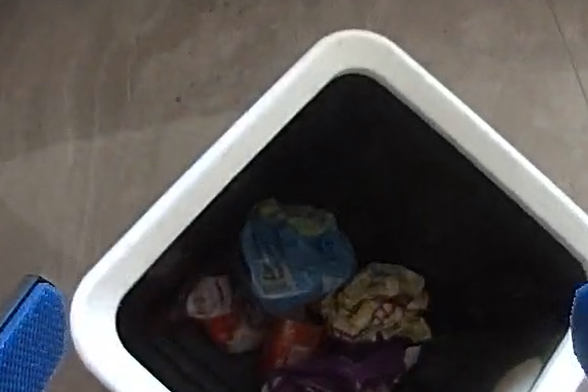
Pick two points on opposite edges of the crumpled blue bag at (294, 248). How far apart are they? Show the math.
Physical size ≈ 7.7 cm
Endpoints: (247, 274), (337, 225)
Size in pixels = √((337 − 247)² + (274 − 225)²) = 102 px
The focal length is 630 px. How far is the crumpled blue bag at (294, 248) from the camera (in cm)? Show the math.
Distance from the camera = focal length × physical size ÷ size in pixels = 630 × 7.7 ÷ 102 = 47.6 cm
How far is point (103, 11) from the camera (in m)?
0.601
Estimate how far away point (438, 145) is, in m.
0.315
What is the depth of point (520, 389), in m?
0.284
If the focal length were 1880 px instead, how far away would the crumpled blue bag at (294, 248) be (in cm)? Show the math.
Distance from the camera = focal length × physical size ÷ size in pixels = 1880 × 7.7 ÷ 102 = 141.9 cm
